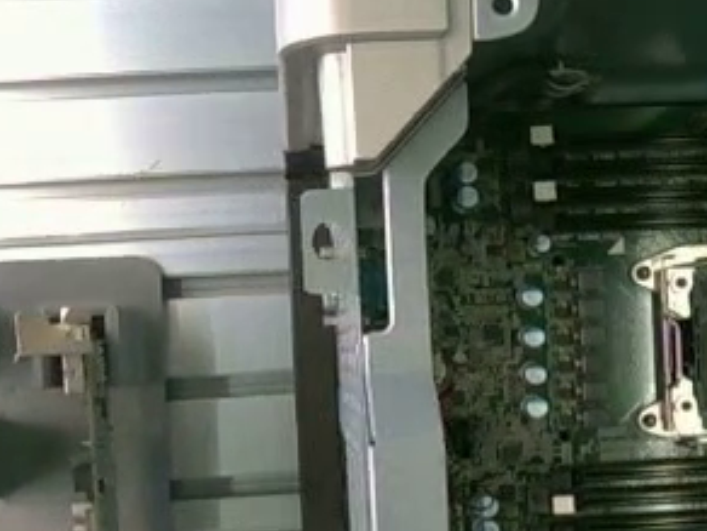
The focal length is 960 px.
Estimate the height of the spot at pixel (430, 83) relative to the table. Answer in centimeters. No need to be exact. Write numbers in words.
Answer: Sixteen centimetres
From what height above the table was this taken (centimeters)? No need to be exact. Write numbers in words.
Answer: Thirty-eight centimetres
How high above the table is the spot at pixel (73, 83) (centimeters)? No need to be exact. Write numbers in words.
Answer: Zero centimetres
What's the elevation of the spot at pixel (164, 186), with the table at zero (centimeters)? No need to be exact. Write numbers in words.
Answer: Zero centimetres
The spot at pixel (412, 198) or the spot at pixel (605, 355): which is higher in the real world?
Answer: The spot at pixel (412, 198)
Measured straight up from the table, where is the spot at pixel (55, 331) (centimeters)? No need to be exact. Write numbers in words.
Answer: Twelve centimetres
